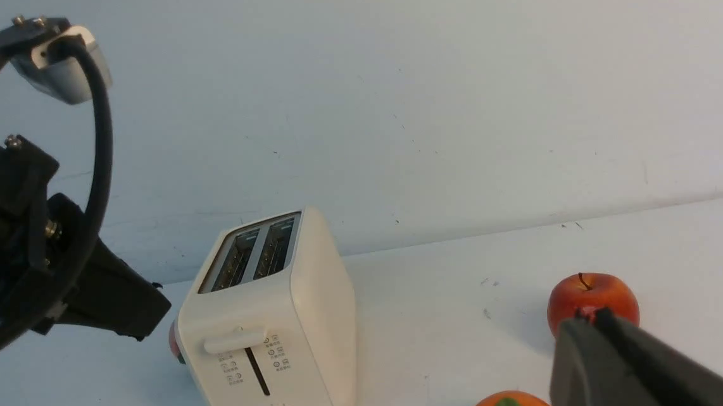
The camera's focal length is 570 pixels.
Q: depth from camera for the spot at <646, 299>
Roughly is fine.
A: About 0.61 metres.
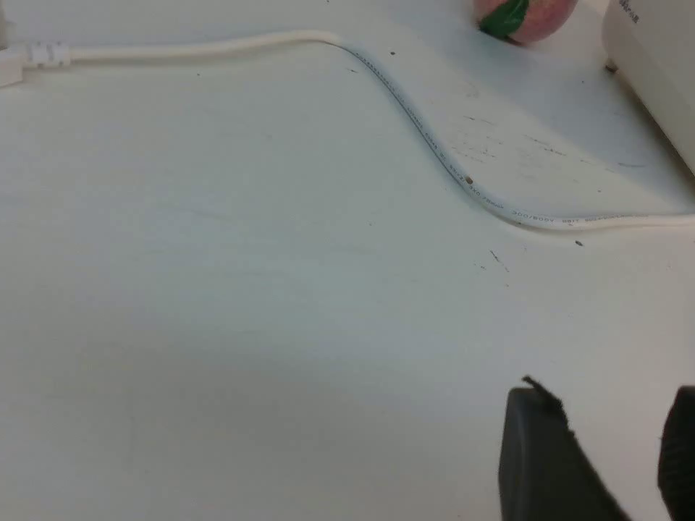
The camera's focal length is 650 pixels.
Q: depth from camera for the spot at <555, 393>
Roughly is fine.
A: About 0.26 metres.
